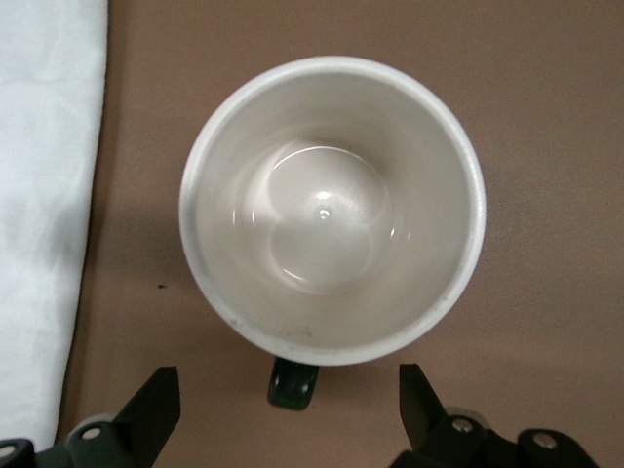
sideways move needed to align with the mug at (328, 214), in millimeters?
right 18 mm
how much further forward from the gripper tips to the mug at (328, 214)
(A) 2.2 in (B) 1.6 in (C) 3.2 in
B
